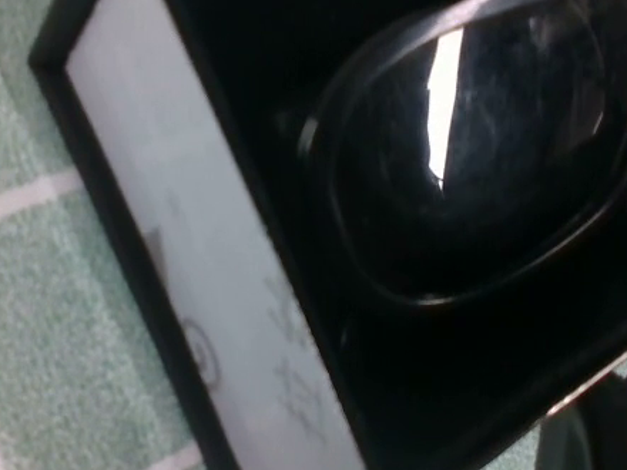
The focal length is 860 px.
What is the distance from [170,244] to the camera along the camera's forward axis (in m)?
0.102

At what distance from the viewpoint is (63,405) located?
10.6cm

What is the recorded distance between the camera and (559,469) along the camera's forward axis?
4.20 inches

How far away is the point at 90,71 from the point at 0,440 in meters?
0.045

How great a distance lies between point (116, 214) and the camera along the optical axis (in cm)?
11.1

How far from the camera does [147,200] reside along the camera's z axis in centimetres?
10.3

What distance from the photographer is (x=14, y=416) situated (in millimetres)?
103

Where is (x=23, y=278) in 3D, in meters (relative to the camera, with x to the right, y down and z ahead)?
(-0.036, 0.005, 0.107)

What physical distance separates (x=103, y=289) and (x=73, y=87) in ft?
0.086

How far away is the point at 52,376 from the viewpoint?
10.6 centimetres

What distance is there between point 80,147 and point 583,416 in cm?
6.9

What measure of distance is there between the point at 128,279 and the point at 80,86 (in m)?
0.025

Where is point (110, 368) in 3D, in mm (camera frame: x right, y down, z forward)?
(-26, 17, 109)

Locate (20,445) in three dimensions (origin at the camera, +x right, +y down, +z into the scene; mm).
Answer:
(-35, 25, 103)

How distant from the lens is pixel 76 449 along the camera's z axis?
105 mm

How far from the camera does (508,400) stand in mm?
94

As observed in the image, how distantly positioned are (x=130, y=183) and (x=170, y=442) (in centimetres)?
3.4
